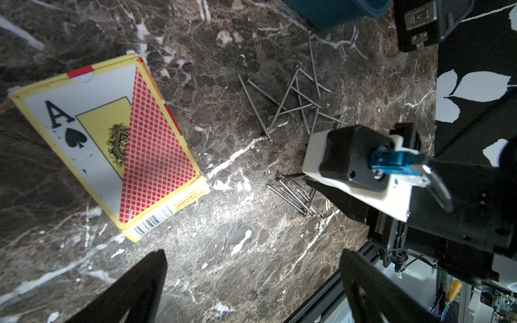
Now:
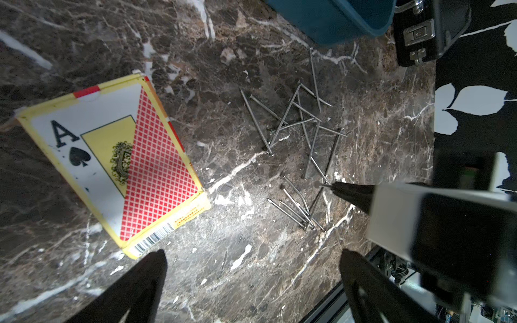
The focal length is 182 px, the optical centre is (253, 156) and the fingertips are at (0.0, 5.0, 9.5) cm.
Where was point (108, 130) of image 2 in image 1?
[104, 111]
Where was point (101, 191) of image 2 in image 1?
[98, 173]
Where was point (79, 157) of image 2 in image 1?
[75, 139]
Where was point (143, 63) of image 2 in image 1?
[138, 45]
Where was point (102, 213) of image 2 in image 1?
[101, 195]
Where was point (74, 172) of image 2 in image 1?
[70, 153]
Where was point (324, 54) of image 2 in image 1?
[323, 38]
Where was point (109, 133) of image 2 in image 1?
[105, 115]
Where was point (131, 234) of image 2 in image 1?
[130, 217]
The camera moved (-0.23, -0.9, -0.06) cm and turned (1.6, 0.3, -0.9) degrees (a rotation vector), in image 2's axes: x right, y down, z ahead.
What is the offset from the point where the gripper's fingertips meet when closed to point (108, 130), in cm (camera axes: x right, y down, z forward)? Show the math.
Same point in image 1: (104, 111)
Lens distortion: small, but non-square pixels can throw off triangulation
Depth by eye ~ 11.3 cm
Right of the camera ~ -9.1 cm
Down from the camera ~ -1.5 cm
Offset = (right, down, depth) - fingertips = (-9.1, -1.5, 11.3) - (0.0, 5.0, 9.5) = (-9.1, -6.5, 1.8) cm
Between the fingers? no
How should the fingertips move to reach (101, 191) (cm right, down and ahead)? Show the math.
Same point in image 1: (98, 173)
Lens distortion: small
Without the rotation = (98, 173) rotated by (-1.6, -0.3, 0.9) degrees = (96, 176)
Disparity in y = 176 - 191 = -15 px
Pixels from centre = 176 - 156 = 20 px
Depth = (focal length * move down - pixels from centre * move ahead) / disparity = (182 * (-0.9) - 20 * (-0.06)) / (-15) = (-163.8 - (-1.2)) / (-15) = -162.6 / (-15) = 10.8 cm
Right of the camera ~ -9.1 cm
Down from the camera ~ 1.9 cm
Offset = (right, down, depth) - fingertips = (-9.1, 1.9, 10.8) - (0.0, 5.0, 9.5) = (-9.1, -3.1, 1.3) cm
Between the fingers? no
